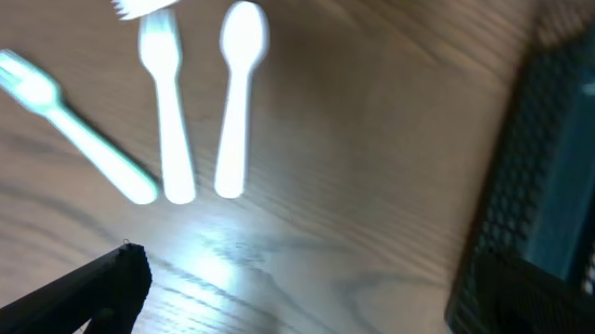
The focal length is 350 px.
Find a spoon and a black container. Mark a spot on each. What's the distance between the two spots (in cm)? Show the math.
Spoon: pixel (237, 97), depth ≈ 29.8 cm
Black container: pixel (581, 173), depth ≈ 32.4 cm
Gap across the image ≈ 32.2 cm
Depth gap = 32.4 - 29.8 = 2.6 cm
Distance = √(gap across the image² + depth gap²) = √(32.2² + 2.6²) = 32.3 cm
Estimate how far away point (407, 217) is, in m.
0.314
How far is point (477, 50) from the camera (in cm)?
31.6
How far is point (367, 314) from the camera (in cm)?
31.3
